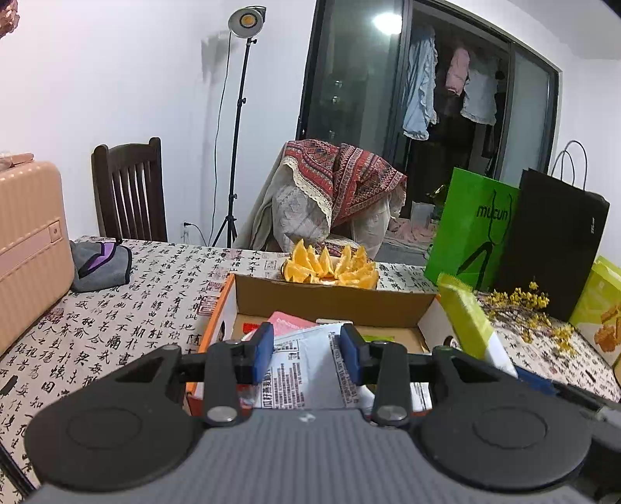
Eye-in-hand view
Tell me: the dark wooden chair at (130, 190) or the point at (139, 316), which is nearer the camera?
The point at (139, 316) is closer.

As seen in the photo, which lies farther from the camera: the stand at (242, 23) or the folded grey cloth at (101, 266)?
The stand is the farther one.

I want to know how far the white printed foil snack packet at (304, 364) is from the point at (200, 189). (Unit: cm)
Estimated: 182.2 cm.

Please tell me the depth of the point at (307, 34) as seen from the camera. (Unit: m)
It's 1.473 m away.

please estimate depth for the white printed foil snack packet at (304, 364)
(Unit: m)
Approximately 0.138 m.

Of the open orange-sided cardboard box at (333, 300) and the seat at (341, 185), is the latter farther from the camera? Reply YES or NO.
YES

